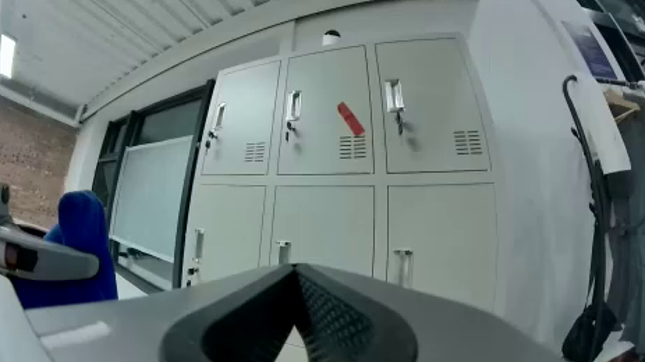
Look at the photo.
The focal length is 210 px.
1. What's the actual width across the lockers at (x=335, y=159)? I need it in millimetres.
roughly 235 mm
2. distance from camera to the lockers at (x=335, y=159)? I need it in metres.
0.521 m or so.
